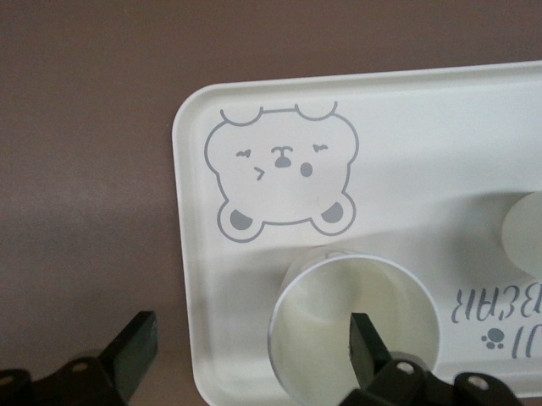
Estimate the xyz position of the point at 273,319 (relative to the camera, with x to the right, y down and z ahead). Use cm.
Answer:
(0.0, 5.4, 15.6)

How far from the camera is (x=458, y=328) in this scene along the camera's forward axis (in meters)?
0.227

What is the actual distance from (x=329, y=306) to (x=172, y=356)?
0.381ft

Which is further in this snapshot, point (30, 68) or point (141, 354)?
point (30, 68)

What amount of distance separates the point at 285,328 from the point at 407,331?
69 mm

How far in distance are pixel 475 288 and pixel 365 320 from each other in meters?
0.132

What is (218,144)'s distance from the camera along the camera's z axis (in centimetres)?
22.1

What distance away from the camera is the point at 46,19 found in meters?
0.221

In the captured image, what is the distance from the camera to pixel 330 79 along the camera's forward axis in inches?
8.43

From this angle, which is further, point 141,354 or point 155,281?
point 155,281

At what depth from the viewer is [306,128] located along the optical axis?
221mm

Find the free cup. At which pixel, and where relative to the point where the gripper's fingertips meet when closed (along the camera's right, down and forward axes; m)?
(527,233), offset (0.163, -0.046, 0.032)

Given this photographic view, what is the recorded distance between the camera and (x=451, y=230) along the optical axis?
224 millimetres

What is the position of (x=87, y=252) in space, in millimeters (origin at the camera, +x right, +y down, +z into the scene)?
(-130, 32, 227)

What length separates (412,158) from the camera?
0.222m

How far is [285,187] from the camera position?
22.3 cm

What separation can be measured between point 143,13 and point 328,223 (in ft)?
0.623
